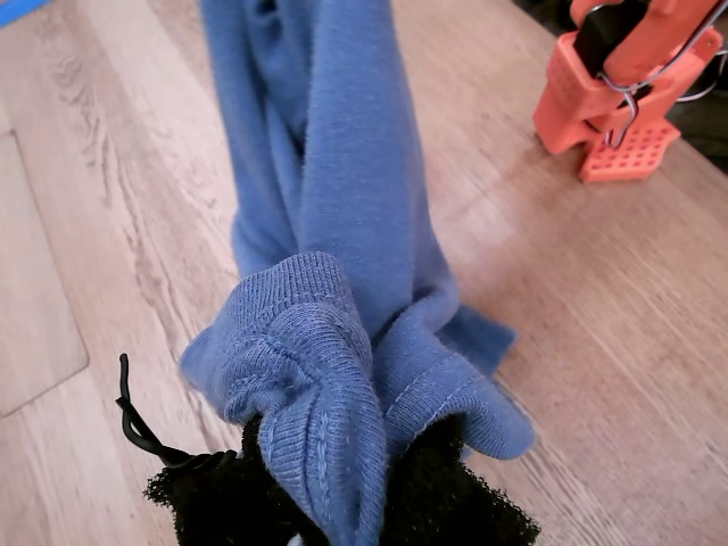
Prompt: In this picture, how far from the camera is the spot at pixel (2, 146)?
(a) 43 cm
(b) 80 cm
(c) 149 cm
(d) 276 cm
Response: a

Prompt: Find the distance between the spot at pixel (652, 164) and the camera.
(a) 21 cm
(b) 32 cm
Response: b

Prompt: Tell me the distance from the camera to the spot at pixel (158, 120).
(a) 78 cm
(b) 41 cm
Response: b

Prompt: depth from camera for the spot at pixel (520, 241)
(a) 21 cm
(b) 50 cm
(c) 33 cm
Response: c

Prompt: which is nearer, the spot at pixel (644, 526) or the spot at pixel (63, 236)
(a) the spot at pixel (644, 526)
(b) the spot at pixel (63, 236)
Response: a

